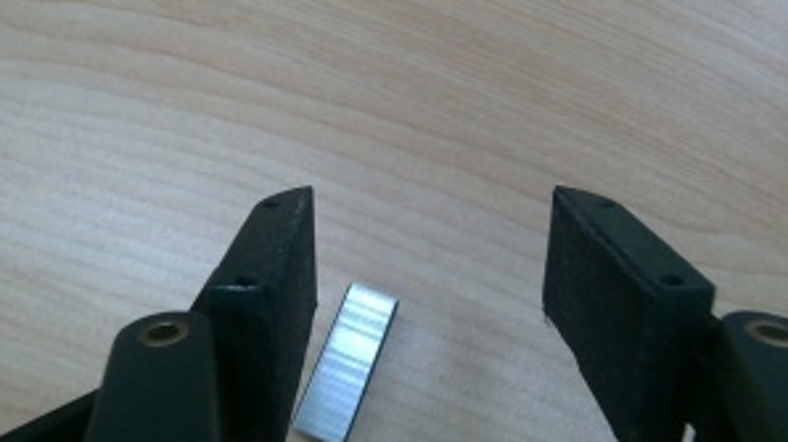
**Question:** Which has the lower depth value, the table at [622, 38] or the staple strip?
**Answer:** the staple strip

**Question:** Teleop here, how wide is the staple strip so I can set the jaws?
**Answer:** 0.012 meters

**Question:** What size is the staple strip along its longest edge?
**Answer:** 0.035 meters

